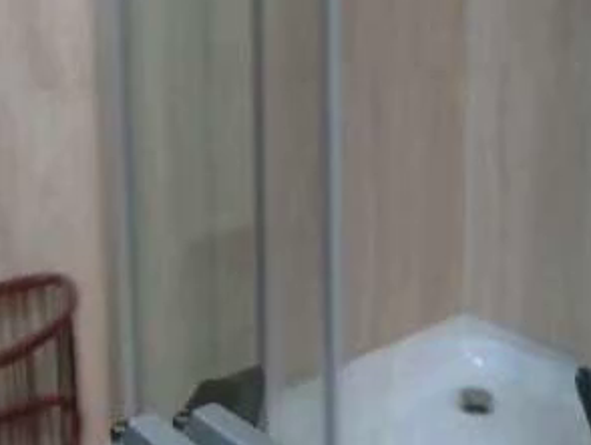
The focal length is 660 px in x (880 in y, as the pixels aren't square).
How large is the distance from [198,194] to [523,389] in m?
0.809

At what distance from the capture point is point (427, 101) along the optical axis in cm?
140.9

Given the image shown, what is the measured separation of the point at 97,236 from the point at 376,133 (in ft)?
1.891

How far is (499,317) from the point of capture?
4.799 ft

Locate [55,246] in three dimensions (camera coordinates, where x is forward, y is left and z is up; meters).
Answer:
(1.004, 0.346, -0.025)

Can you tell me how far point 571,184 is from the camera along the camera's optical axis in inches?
50.26

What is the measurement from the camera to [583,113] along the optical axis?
1236mm

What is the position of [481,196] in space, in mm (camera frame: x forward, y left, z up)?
(1469, -429, 45)

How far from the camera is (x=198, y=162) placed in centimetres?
99.8

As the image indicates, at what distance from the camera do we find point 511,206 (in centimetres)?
140.4

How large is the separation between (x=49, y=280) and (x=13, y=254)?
5.4 cm

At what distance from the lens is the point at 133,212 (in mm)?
991

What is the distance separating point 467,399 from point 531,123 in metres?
0.467

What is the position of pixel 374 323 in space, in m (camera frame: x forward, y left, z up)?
(1.407, -0.171, -0.162)

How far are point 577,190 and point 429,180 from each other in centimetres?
32.9

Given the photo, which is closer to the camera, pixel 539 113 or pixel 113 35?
pixel 113 35

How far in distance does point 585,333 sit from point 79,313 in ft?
3.121

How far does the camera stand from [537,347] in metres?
1.384

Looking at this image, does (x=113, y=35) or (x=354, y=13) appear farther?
(x=354, y=13)

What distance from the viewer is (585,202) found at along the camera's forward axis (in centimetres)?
125.2
